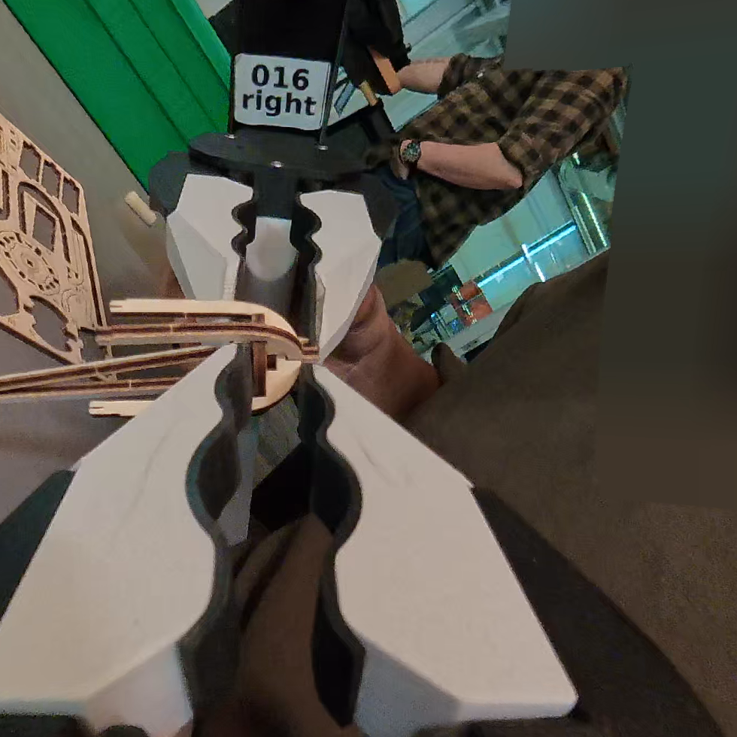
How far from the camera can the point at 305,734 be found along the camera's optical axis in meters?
0.199

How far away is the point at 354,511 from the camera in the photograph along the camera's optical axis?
0.093 m

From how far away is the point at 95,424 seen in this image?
0.247 m

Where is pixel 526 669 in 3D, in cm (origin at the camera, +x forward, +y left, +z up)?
(6.7, -1.7, -3.4)

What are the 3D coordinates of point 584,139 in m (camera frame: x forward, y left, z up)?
(1.557, -0.491, 0.526)

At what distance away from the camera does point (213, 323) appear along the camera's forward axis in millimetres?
142

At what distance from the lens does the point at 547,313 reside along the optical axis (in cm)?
37.4

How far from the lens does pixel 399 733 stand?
0.070 metres

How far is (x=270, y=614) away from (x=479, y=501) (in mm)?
186

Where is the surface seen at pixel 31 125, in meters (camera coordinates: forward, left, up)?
(0.356, 0.204, 0.145)

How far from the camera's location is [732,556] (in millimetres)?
219

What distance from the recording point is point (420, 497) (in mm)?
92

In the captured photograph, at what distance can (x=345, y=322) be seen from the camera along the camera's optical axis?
17.3cm
